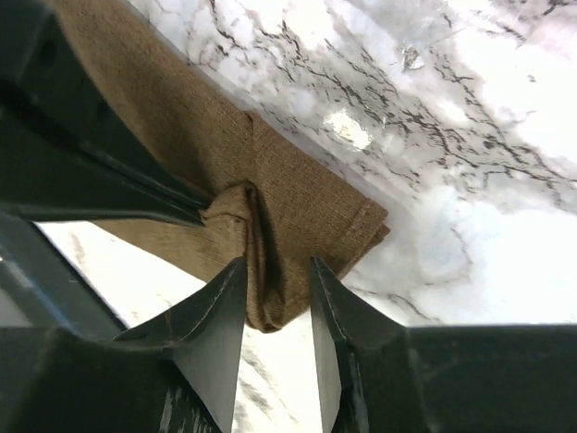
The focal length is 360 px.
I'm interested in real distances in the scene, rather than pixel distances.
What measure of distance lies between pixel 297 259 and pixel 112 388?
0.120 m

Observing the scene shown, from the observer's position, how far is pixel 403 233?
154mm

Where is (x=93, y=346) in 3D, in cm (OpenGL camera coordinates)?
(-2.2, -1.5, -4.1)

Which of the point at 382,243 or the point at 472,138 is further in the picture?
the point at 382,243

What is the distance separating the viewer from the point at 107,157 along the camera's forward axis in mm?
125

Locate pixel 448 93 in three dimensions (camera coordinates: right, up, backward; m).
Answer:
(0.057, 0.044, -0.128)

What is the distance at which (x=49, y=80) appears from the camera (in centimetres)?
9.2

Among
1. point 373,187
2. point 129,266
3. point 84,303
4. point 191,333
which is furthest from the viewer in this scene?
point 84,303

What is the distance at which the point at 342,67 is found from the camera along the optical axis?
143 millimetres

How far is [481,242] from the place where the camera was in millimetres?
140

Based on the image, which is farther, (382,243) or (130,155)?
(382,243)

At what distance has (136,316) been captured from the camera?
0.282m

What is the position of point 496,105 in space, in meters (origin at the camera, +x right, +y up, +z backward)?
(0.071, 0.038, -0.122)

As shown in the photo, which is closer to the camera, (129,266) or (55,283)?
(129,266)

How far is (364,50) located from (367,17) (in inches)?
0.44

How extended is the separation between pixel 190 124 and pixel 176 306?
0.350 ft

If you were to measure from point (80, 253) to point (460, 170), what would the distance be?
11.13 inches

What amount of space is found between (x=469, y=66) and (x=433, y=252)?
7.2 centimetres

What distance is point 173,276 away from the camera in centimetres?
24.1

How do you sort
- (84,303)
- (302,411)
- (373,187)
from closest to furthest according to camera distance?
1. (373,187)
2. (302,411)
3. (84,303)

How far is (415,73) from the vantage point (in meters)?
0.131

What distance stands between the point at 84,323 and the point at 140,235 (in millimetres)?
176

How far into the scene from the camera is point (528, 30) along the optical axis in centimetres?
11.2
